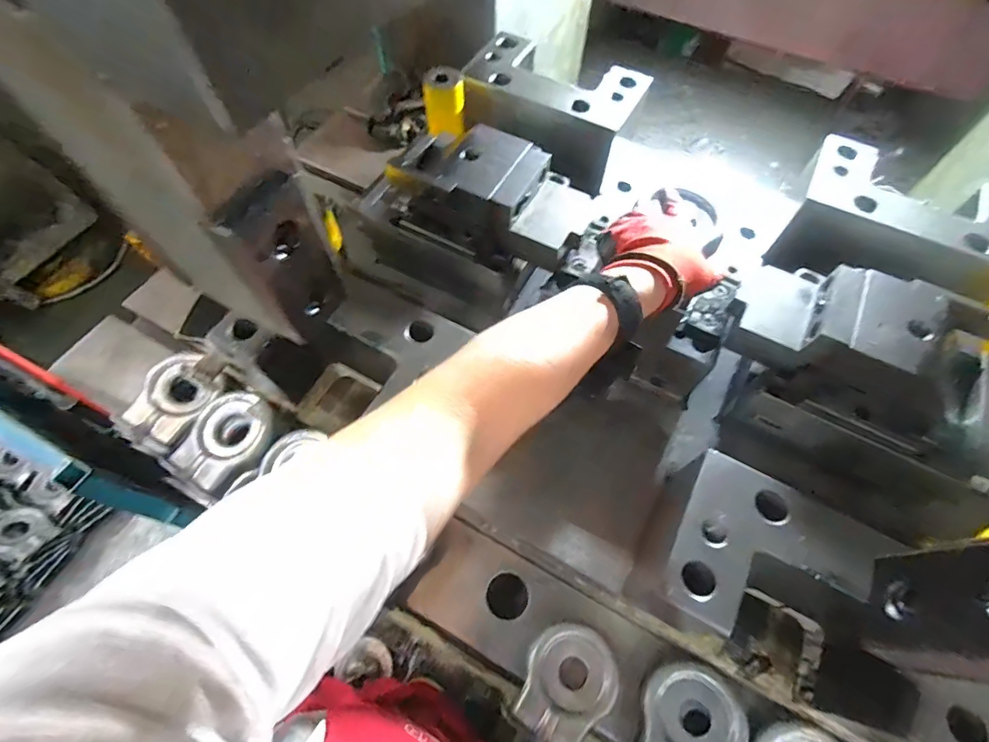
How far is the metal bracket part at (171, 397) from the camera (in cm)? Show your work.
Edge pixels: (209, 353), (131, 442)
Actual size ≈ 15.3 cm
Apparent size = √((209 - 131)² + (442 - 353)²) = 118 px
Focal length ≈ 460 px
Depth = focal length · actual size / apparent size = 460 · 15.3 / 118 = 59.6 cm
